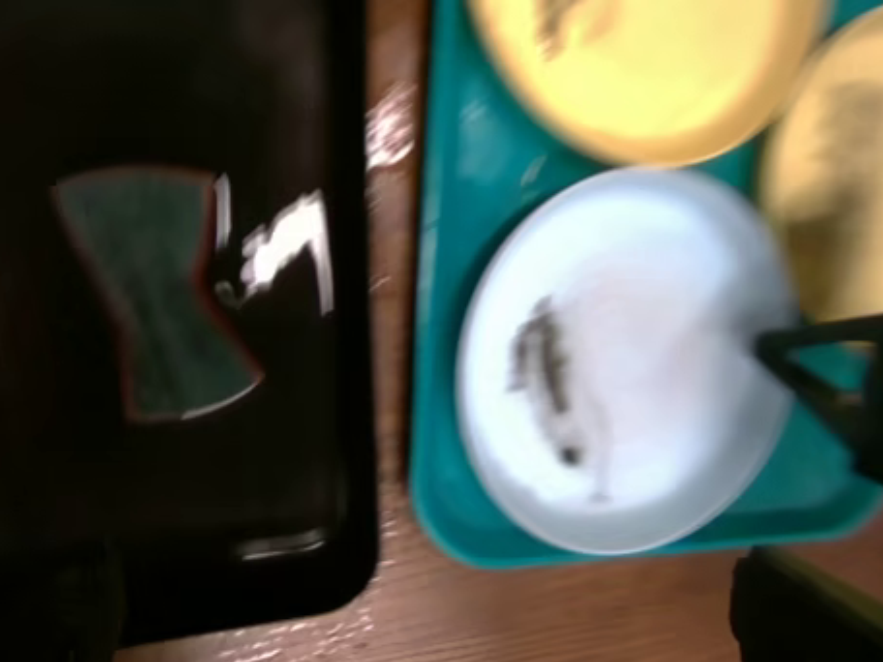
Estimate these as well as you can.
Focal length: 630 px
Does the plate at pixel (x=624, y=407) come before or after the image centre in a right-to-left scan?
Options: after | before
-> before
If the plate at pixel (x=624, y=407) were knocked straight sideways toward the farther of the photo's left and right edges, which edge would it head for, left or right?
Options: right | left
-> left
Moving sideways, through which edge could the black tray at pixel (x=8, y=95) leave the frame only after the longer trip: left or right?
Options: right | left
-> right
